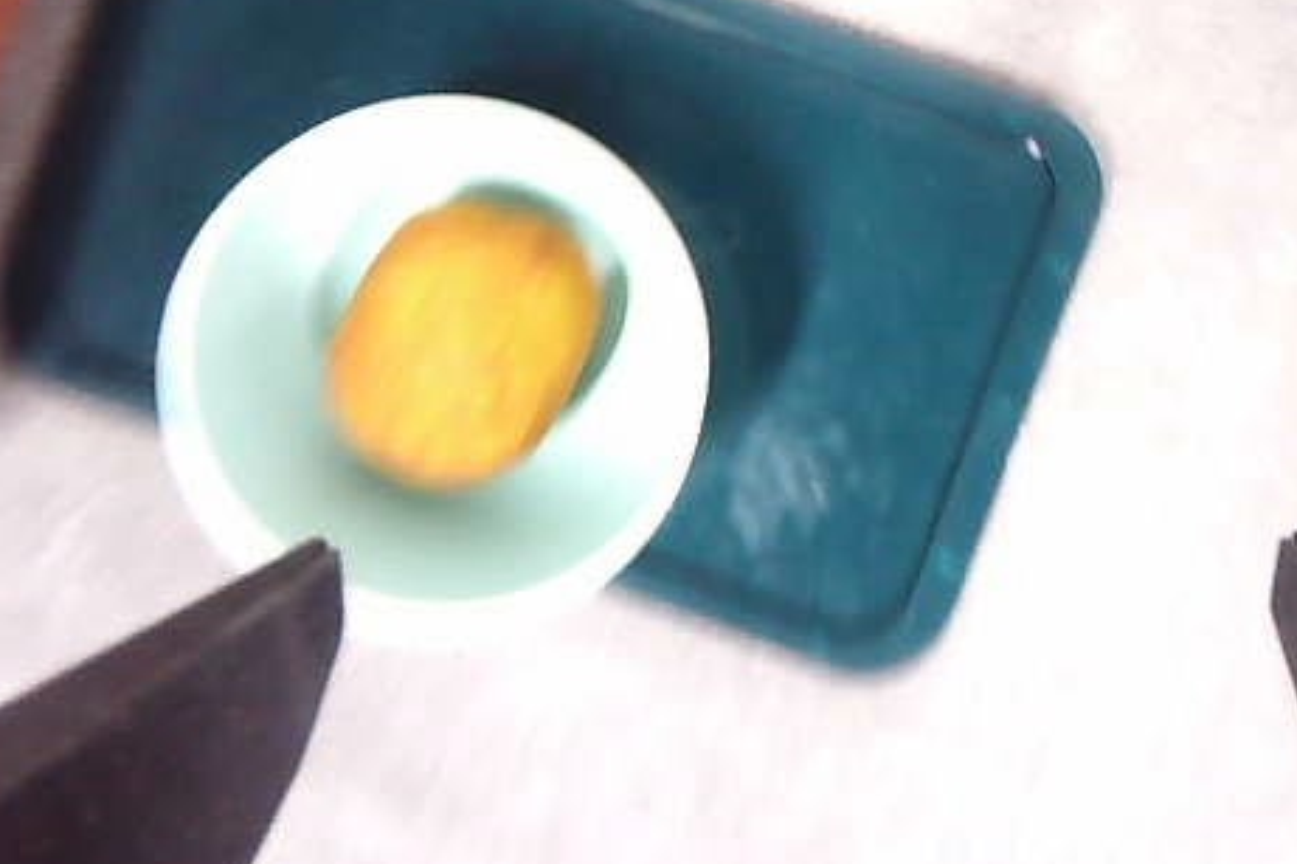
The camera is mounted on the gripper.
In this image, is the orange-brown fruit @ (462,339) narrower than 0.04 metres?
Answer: Nope.
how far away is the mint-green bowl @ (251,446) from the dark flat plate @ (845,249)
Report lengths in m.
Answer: 0.153
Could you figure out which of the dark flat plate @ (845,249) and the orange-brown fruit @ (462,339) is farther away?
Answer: dark flat plate
